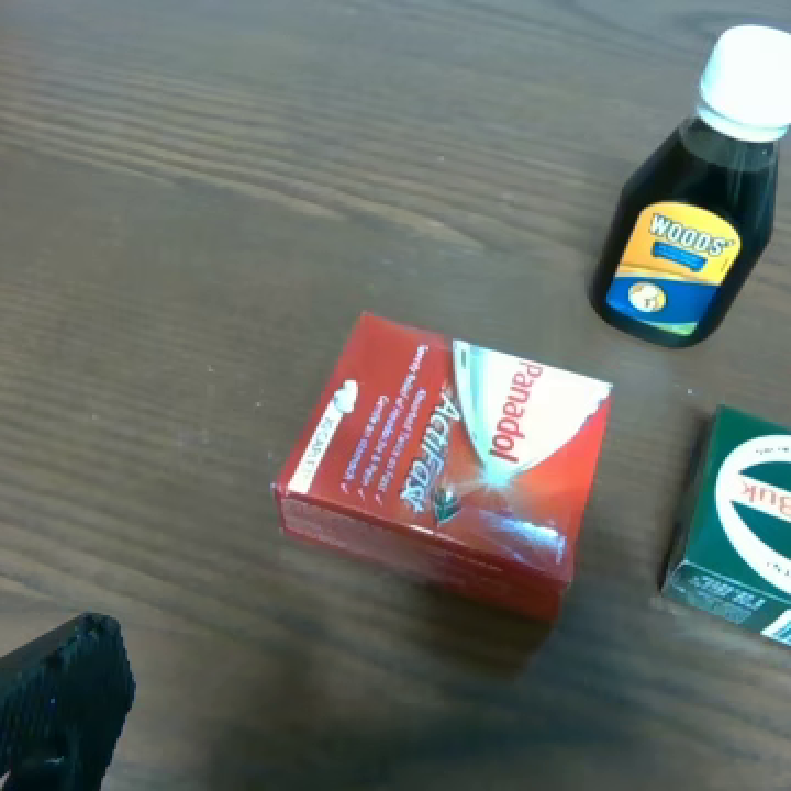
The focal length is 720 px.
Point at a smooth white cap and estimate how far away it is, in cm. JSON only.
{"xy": [763, 64], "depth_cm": 20.3}
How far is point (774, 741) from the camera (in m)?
0.197
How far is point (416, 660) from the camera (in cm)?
20.3
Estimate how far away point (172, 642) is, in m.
0.200
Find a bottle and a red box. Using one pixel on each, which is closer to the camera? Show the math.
Bottle: pixel (691, 229), depth ≈ 23.8 cm
Red box: pixel (436, 475), depth ≈ 20.4 cm
Comparison: 20.4 < 23.8
Closer to the camera: red box
